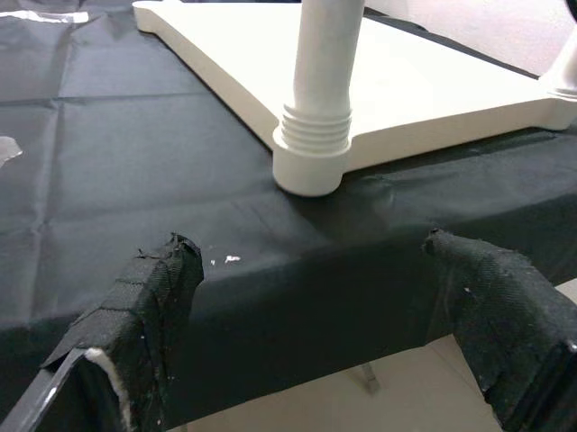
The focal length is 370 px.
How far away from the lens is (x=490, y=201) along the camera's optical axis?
0.870ft

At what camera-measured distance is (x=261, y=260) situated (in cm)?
21.7

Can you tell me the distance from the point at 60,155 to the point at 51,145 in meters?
0.021

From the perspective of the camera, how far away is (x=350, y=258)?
0.758ft

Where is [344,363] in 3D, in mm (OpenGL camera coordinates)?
(41, -108, -267)

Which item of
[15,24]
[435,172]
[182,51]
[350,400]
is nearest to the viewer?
[435,172]

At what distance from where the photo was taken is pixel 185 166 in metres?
0.284

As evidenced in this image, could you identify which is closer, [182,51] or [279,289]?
[279,289]

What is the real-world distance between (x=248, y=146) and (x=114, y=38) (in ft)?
1.367

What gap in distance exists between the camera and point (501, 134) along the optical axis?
364mm

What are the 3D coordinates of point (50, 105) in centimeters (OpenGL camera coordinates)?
(-23.5, 10.9, -35.6)

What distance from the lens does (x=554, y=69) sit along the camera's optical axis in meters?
0.324

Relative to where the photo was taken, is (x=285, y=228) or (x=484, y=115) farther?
(x=484, y=115)

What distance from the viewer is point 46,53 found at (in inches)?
19.10

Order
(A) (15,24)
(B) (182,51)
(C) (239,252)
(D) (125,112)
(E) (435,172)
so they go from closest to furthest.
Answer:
(C) (239,252) → (E) (435,172) → (D) (125,112) → (B) (182,51) → (A) (15,24)

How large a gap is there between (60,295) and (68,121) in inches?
8.38

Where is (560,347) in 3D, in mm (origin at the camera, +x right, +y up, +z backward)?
(45, -22, -60)

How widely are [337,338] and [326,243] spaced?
7.2cm

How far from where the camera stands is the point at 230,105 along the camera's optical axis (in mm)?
350

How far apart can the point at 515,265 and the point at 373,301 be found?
180mm

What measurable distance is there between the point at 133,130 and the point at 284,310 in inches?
8.51

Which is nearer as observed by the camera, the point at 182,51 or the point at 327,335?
the point at 327,335

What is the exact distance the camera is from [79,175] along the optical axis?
0.269 metres
